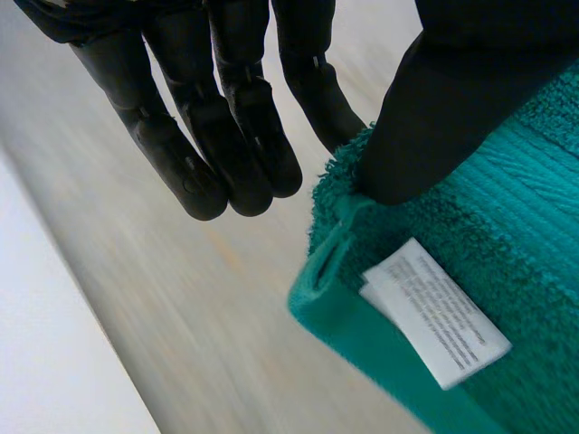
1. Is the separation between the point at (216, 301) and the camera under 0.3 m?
No.
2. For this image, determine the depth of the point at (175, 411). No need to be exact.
0.46 m.
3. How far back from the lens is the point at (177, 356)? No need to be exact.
0.48 m.
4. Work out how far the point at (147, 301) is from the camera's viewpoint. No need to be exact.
0.50 m.
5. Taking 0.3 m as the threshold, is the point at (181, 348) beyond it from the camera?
Yes.
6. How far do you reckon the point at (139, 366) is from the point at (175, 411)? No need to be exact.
0.08 m.
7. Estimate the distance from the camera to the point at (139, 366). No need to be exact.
0.48 m.
